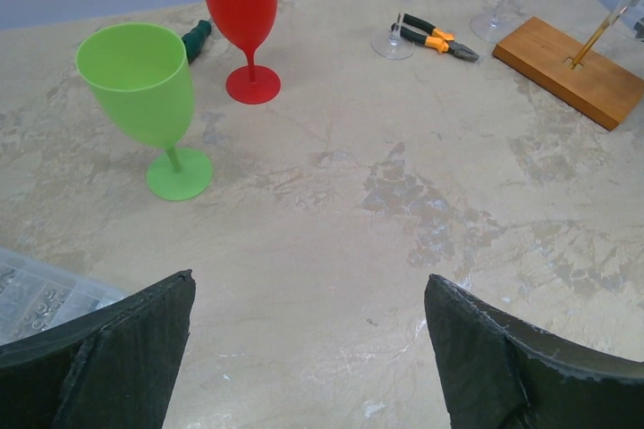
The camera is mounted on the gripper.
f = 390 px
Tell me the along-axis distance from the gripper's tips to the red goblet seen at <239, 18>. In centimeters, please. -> roughly 34.8 centimeters
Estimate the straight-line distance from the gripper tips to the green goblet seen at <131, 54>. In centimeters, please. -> roughly 30.7 centimeters
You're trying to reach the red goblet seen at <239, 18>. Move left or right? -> left
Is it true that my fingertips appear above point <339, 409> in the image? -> yes
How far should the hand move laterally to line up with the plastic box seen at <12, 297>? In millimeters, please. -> 266 millimeters left
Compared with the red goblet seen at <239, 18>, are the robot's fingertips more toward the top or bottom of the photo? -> bottom
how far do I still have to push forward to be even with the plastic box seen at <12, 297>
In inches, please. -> roughly 3.4 inches
